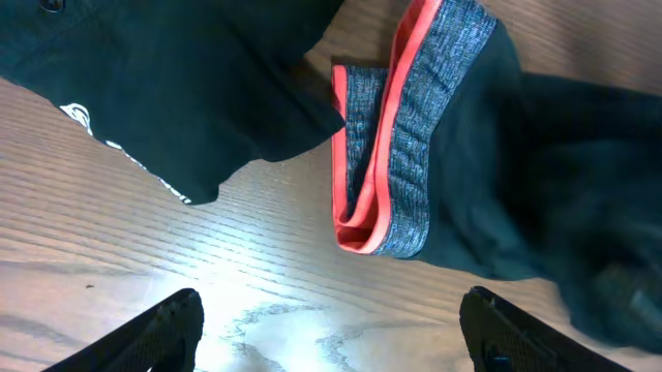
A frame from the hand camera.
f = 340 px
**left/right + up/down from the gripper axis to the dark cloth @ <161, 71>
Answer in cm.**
The gripper should go 9.9 cm to the left and 4.7 cm up.

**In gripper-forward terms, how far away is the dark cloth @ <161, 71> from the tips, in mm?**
Roughly 132 mm.

